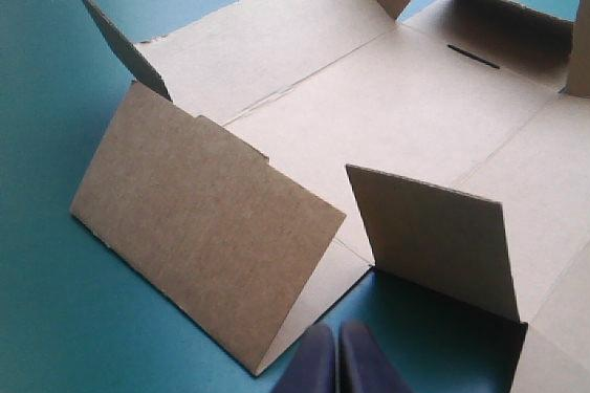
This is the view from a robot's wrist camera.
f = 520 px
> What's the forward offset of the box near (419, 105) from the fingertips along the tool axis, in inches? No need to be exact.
15 in
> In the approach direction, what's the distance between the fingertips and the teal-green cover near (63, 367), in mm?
139 mm
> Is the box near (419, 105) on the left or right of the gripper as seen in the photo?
right
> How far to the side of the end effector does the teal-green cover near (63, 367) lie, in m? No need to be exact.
left 0.15 m
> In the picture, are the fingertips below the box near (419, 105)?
yes
